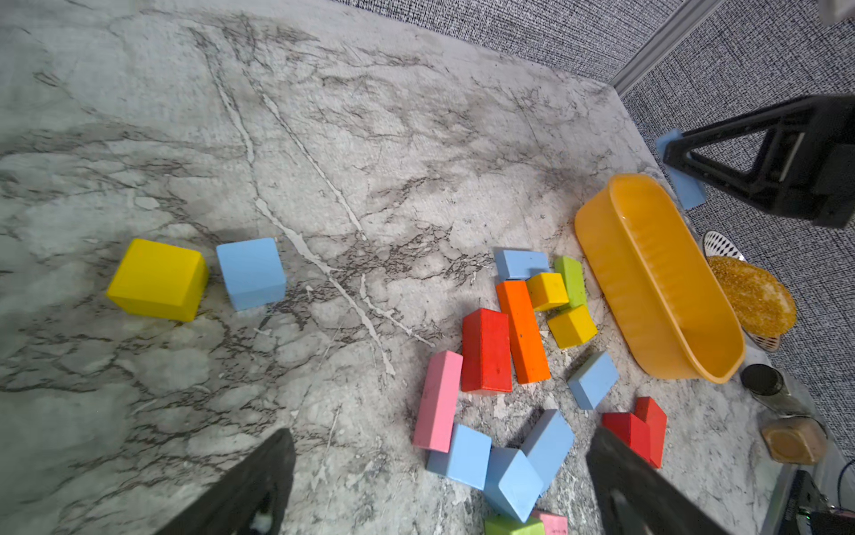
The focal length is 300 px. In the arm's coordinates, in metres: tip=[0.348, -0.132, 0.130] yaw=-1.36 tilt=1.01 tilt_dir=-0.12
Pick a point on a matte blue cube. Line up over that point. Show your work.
Matte blue cube: at (250, 264)
Spot straight below the gripper: (350, 436)
Offset right in the picture ≈ -0.074 m
Offset up in the picture ≈ 0.082 m
Picture right, in the arm's axes = (cos(yaw), sin(yaw)) = (cos(-1.36), sin(-1.36)) = (0.209, -0.978)
Picture up, in the arm's axes = (-sin(yaw), cos(yaw)) = (0.978, 0.209)
Move = offset right × picture right + offset up × picture up = -0.074 × (0.209, -0.978) + 0.082 × (0.978, 0.209) = (0.065, 0.090) m
Goal = tip + move = (0.348, -0.132) + (0.065, 0.090) = (0.413, -0.042) m
Distance to move = √(0.065² + 0.090²) = 0.111 m
Already lined up (within 0.02 m)? 0.111 ≥ 0.02, so no
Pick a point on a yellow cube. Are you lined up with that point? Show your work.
Yellow cube: at (158, 283)
Spot straight below the gripper: (350, 436)
Offset right in the picture ≈ -0.110 m
Offset up in the picture ≈ 0.064 m
Picture right, in the arm's axes = (cos(yaw), sin(yaw)) = (cos(-1.36), sin(-1.36)) = (0.209, -0.978)
Picture up, in the arm's axes = (-sin(yaw), cos(yaw)) = (0.978, 0.209)
Move = offset right × picture right + offset up × picture up = -0.110 × (0.209, -0.978) + 0.064 × (0.978, 0.209) = (0.040, 0.121) m
Goal = tip + move = (0.348, -0.132) + (0.040, 0.121) = (0.388, -0.011) m
Distance to move = √(0.040² + 0.121²) = 0.127 m
Lined up (within 0.02 m)? 0.127 ≥ 0.02, so no
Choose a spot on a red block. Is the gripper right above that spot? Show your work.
Red block: at (485, 376)
Spot straight below the gripper: (350, 436)
Offset right in the picture ≈ 0.086 m
Offset up in the picture ≈ 0.037 m
Picture right, in the arm's axes = (cos(yaw), sin(yaw)) = (cos(-1.36), sin(-1.36)) = (0.209, -0.978)
Picture up, in the arm's axes = (-sin(yaw), cos(yaw)) = (0.978, 0.209)
Move = offset right × picture right + offset up × picture up = 0.086 × (0.209, -0.978) + 0.037 × (0.978, 0.209) = (0.054, -0.076) m
Goal = tip + move = (0.348, -0.132) + (0.054, -0.076) = (0.402, -0.208) m
Distance to move = √(0.054² + (-0.076)²) = 0.093 m
Lined up (within 0.02 m)? 0.093 ≥ 0.02, so no
